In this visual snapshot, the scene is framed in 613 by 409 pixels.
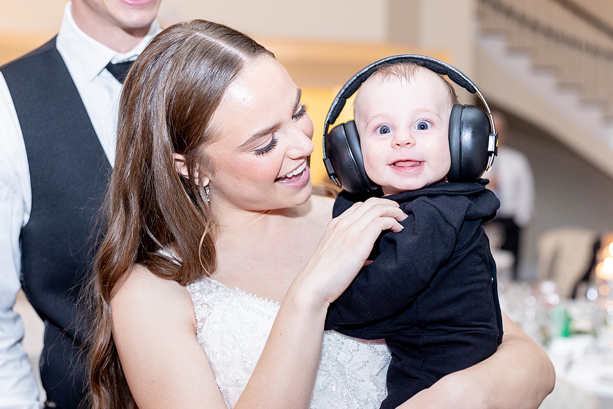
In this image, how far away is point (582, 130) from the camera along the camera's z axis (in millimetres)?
9674

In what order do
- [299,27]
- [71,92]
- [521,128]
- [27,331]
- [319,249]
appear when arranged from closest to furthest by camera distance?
[319,249], [71,92], [27,331], [299,27], [521,128]

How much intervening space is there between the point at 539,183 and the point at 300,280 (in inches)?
419

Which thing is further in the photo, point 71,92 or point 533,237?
point 533,237

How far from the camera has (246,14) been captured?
7301 mm

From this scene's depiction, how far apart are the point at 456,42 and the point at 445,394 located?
23.2ft

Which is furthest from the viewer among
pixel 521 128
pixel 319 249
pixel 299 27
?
pixel 521 128

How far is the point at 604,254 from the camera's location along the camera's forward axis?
4.68m

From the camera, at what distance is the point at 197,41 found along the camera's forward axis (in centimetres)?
144

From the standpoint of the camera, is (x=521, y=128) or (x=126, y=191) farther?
(x=521, y=128)

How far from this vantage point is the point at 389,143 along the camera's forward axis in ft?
4.70

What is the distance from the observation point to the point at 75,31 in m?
1.76

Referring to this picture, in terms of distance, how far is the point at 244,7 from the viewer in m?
7.30

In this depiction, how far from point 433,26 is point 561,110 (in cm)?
284

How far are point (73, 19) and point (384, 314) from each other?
1.06 m

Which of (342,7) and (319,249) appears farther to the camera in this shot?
(342,7)

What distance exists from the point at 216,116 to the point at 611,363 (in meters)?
2.27

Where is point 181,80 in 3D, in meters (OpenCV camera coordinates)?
(-0.24, -0.24, 1.42)

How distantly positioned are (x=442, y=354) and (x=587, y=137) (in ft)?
29.9

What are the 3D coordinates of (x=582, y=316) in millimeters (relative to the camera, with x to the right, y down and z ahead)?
(1352, 550, 3512)

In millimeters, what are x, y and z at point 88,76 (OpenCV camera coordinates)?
(-500, -294, 1733)

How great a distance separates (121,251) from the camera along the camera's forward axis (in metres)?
1.46

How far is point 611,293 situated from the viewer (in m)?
3.51
